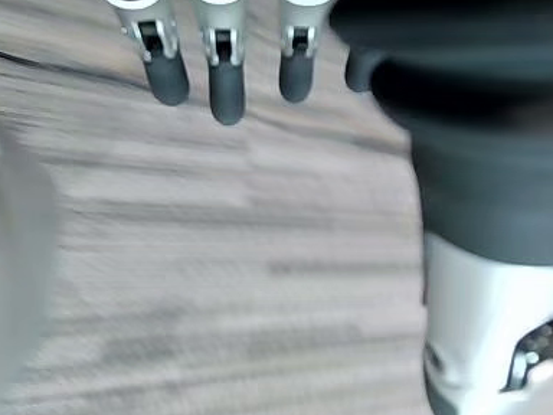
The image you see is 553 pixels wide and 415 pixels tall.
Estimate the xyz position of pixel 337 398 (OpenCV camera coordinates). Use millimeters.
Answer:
(88, 272, 636)

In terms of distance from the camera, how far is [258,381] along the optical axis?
0.580 metres

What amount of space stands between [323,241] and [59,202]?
348mm

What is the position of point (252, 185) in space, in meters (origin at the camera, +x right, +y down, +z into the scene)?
(-0.031, -0.031, 0.579)

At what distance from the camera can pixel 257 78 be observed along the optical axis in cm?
58.3

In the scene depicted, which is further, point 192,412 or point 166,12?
point 192,412

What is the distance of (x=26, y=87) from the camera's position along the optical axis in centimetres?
45.7

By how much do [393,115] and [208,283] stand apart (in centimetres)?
49.8

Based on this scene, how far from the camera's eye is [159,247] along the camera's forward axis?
521 mm

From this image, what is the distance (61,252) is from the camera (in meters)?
0.473

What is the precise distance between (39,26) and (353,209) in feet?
1.531

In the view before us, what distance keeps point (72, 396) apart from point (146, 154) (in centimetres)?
27.8

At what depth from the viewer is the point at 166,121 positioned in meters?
0.526

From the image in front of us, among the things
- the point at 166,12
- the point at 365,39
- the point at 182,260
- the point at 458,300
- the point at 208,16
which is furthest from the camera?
the point at 182,260

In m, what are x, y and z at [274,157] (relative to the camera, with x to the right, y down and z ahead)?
(-0.002, -0.070, 0.594)

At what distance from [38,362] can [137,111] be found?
0.294 metres

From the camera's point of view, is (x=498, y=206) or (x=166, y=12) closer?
(x=498, y=206)

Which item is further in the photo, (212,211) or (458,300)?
(212,211)

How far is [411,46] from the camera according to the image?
6.0cm

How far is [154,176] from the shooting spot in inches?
20.47

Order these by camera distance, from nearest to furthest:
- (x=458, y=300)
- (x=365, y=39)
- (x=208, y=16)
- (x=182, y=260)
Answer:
(x=365, y=39) → (x=458, y=300) → (x=208, y=16) → (x=182, y=260)

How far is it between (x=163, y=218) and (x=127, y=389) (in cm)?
19.9

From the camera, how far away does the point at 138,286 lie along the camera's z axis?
0.511 meters
